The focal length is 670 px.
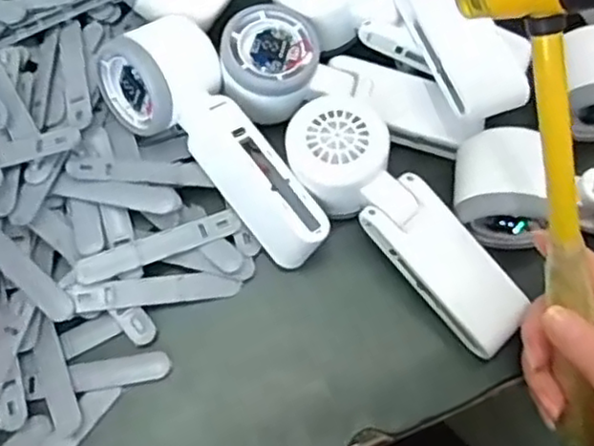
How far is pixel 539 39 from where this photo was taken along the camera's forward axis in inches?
10.56

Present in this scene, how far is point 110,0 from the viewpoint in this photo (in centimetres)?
44.1

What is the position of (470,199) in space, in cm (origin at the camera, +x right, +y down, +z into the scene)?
(9.5, -1.4, 36.7)

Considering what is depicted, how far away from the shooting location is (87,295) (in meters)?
0.376

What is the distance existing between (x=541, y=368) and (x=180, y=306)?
196mm

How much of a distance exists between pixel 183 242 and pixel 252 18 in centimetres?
13.9

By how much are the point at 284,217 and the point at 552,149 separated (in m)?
0.144

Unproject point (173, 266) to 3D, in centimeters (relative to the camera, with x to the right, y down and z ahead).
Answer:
(-7.0, 2.4, 38.8)

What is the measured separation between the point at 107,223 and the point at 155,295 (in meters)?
0.050

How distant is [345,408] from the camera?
372 millimetres

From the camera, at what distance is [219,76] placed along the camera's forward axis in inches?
15.82

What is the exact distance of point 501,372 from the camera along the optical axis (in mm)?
373

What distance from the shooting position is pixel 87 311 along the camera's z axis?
1.235 feet

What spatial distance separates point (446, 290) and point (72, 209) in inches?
8.47

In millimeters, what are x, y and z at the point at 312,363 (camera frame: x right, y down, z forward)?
(9, 77, 379)

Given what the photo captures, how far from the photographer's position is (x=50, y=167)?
1.251ft

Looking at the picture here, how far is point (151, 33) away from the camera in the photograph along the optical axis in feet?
1.266

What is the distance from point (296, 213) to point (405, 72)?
0.128m
